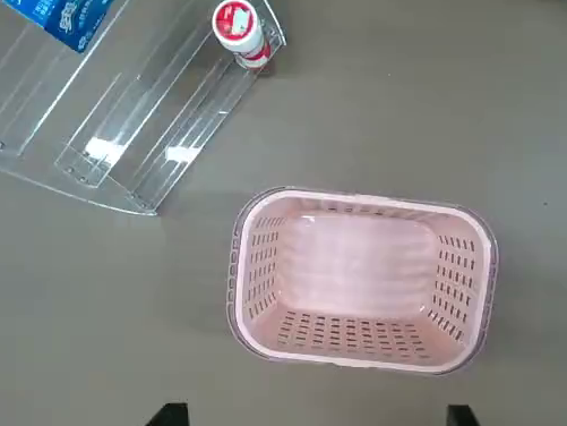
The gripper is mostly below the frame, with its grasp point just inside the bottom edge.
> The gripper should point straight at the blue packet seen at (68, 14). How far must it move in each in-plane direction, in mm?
The in-plane displacement between the gripper axis and the blue packet seen at (68, 14) amounts to 243 millimeters left and 247 millimeters up.
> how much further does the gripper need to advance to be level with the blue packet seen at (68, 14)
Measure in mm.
Along where the gripper points, the separation between its tips and the blue packet seen at (68, 14) is 263 millimeters.
